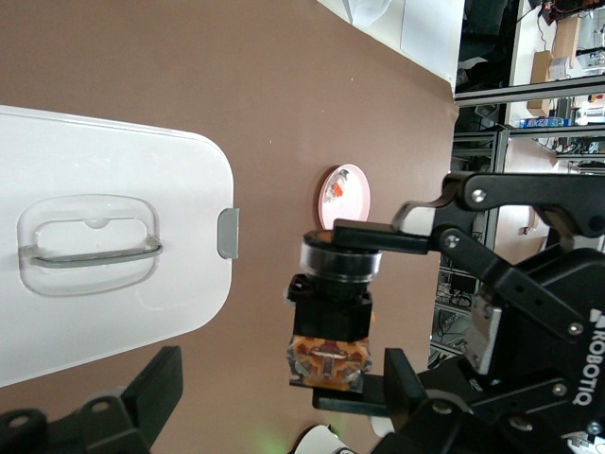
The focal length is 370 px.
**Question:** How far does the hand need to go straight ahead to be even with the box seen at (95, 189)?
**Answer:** 7.4 in

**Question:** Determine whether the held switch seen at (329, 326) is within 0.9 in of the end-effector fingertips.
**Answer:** no

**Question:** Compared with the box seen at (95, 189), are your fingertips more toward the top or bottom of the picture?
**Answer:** bottom

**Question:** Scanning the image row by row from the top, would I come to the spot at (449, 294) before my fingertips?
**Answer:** yes

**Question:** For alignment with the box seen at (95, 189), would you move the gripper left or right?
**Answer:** left

